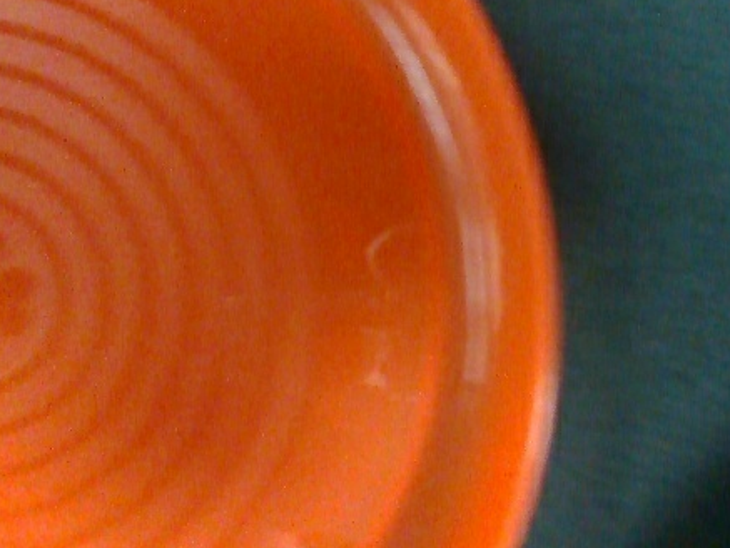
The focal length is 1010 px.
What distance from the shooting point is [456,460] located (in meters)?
0.154

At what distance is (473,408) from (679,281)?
40mm

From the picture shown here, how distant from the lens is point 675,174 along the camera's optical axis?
6.35 inches

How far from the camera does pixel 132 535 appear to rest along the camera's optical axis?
16.7cm

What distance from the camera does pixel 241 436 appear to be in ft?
0.542

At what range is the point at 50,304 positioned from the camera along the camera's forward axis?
16.8 cm

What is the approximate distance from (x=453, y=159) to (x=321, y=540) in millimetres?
64

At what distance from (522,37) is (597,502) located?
0.249 feet

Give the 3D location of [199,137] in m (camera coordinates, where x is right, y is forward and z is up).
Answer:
(-0.027, 0.165, 0.022)

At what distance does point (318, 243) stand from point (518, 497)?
0.051 m

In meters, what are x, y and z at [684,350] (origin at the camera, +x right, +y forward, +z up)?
(0.051, 0.162, -0.012)

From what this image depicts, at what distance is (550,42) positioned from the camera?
162 mm

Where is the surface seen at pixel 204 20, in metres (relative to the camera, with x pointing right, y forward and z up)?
(-0.026, 0.164, 0.041)

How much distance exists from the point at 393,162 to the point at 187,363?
4.6 centimetres

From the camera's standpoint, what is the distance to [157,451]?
0.167 metres

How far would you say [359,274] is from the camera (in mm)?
162

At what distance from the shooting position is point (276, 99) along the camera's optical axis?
163 millimetres

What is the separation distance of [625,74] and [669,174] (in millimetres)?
18
